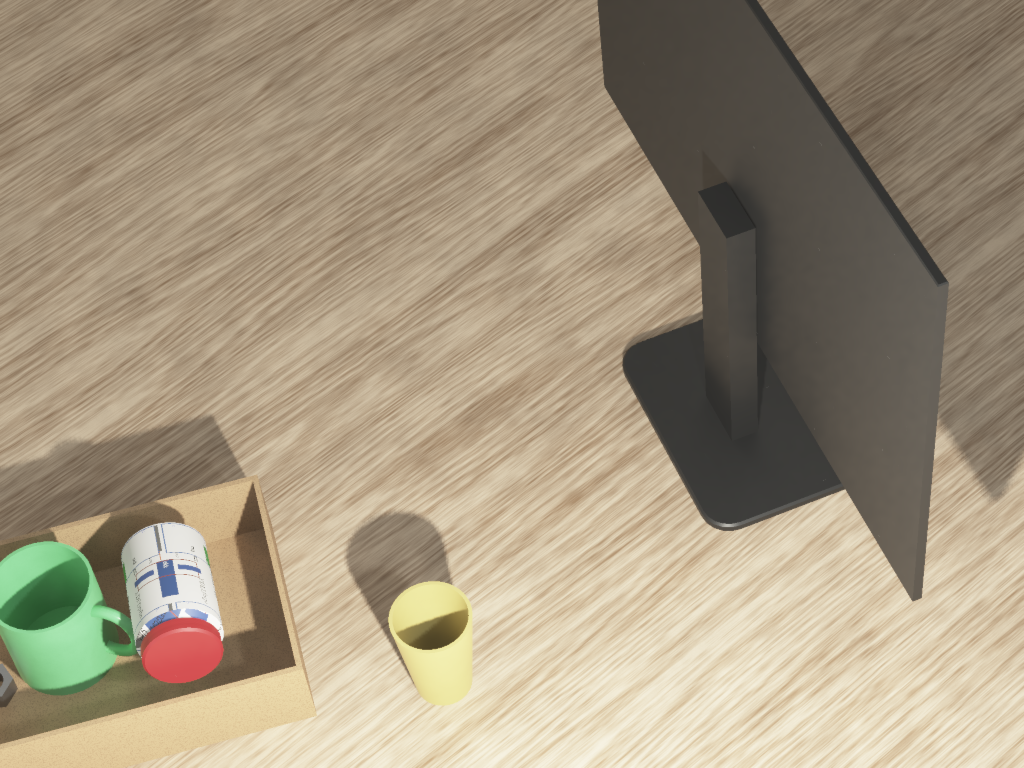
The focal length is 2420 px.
1. Range to the cup at pixel (434, 629)? Reply in plain English.
Somewhere near 1.98 metres.
2. How far into the scene is point (844, 182), counting from the camera? Reply in plain English.
Estimated at 1.66 metres.
3. how far away is the monitor at pixel (779, 283) from the camera in this shot
Reply in plain English.
Approximately 1.90 metres.
4. how far apart the jar at pixel (172, 602) and the cup at pixel (434, 629)
Reply in plain English.
The distance is about 0.22 metres.
5. Range to the mug at pixel (48, 600)? Reply in plain English.
It's 2.06 metres away.
6. Along the optical axis, what's the offset from point (759, 125) to point (354, 82)? Reply in plain English.
Around 0.63 metres, I think.
7. Report the depth value at the jar at pixel (172, 602). Reply in plain English.
The depth is 1.93 metres.
